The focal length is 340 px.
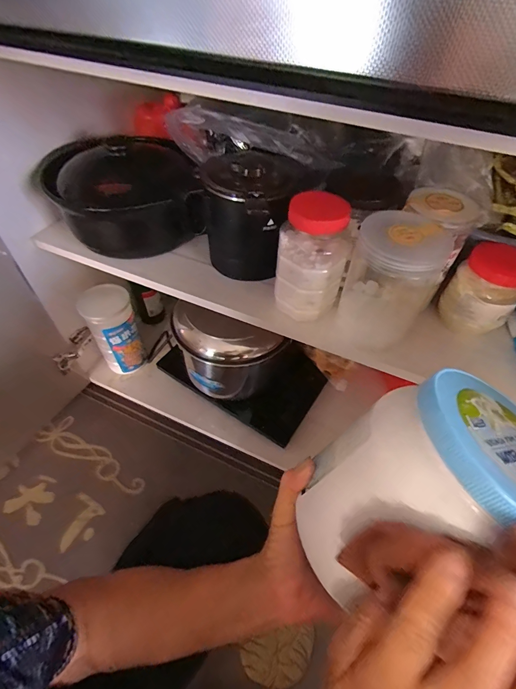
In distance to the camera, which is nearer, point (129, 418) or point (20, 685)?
point (20, 685)

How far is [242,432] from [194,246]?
0.409 m

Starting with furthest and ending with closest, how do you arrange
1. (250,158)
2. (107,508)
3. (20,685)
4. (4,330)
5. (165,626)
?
(107,508)
(4,330)
(250,158)
(165,626)
(20,685)

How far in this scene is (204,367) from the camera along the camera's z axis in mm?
690

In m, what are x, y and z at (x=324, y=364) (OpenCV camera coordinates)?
(0.151, 0.045, 0.776)

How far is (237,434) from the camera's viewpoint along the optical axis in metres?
0.762

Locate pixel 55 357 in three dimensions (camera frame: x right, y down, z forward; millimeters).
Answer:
(-426, 26, 723)

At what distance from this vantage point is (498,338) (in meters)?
0.467

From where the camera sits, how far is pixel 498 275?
41.8 centimetres

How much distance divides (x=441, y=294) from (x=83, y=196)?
534 millimetres

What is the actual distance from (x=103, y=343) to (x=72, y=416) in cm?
22.8

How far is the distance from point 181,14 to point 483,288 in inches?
28.11

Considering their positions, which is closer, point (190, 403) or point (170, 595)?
point (170, 595)

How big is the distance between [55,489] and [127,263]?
21.35 inches

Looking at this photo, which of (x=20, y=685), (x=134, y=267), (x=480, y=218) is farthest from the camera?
(x=134, y=267)

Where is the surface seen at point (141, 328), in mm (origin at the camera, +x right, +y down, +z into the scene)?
(-324, -44, 960)

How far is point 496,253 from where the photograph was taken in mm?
418

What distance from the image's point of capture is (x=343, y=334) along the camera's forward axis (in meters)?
0.458

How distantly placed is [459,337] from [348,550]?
0.355 m

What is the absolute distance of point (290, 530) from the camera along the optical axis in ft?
0.921

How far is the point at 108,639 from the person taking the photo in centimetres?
28.4

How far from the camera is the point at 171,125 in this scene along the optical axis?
1.611 feet

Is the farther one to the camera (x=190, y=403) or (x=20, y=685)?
(x=190, y=403)
